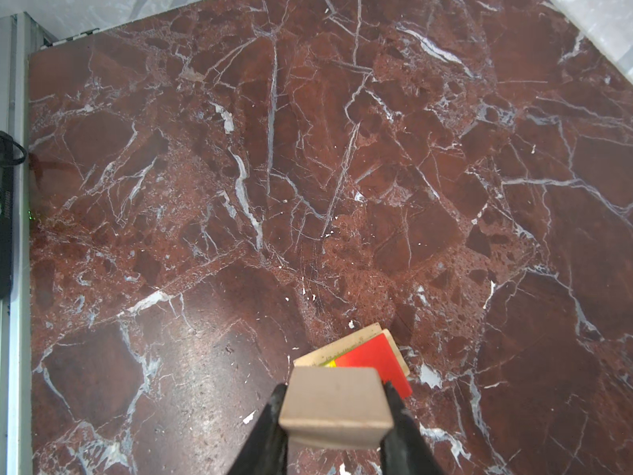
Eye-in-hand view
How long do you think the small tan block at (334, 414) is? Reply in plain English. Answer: Approximately 3cm.
